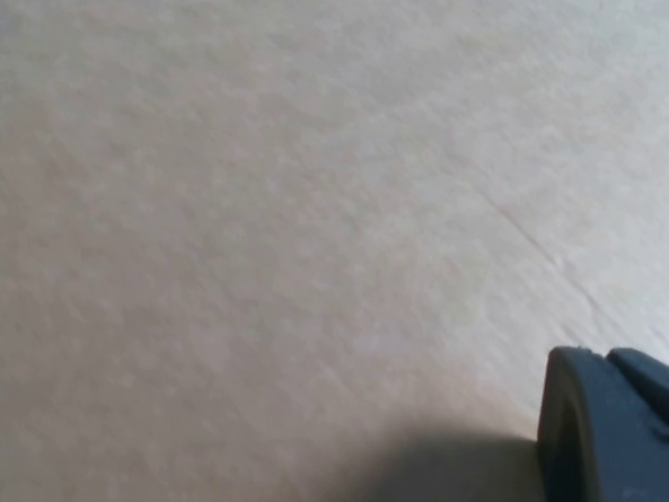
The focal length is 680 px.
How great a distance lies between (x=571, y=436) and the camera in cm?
10.0

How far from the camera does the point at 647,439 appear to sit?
3.38 inches

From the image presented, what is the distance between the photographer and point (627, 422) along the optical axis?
0.295 feet

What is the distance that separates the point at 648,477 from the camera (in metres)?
0.077

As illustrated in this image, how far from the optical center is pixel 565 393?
0.341ft
